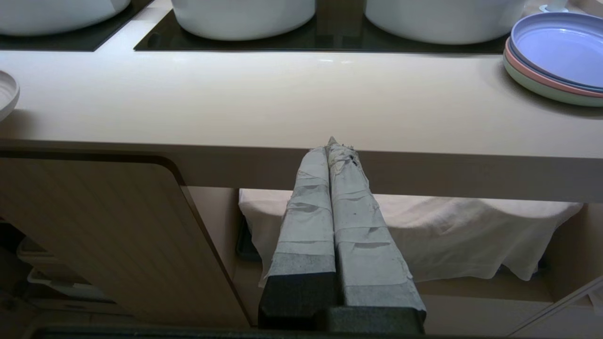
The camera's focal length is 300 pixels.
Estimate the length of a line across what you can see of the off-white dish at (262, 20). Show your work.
Real size ≈ 27.7 cm
Edges: (177, 20), (309, 20)
Size in pixels = 309 - 177 = 132 px
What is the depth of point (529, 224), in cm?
63.6
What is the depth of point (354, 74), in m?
0.51
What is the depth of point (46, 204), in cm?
53.5
